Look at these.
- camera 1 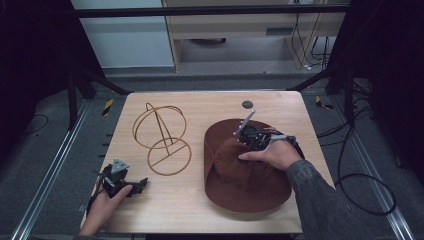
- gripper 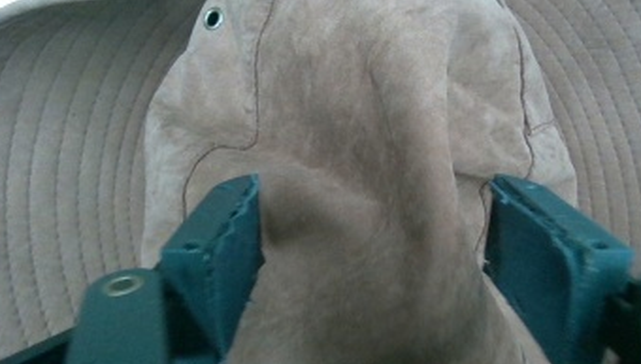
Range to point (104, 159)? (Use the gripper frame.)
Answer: 21.4 centimeters
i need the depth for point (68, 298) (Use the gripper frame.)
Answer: 20.8 centimeters
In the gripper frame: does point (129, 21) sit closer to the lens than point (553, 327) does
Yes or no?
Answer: no
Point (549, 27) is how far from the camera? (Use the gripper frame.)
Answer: 21.6 centimeters
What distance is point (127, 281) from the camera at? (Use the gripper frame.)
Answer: 7.2 centimeters
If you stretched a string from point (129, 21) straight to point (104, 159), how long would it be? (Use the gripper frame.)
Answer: 7.2 centimeters
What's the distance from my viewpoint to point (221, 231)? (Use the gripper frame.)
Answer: 8.3 centimeters
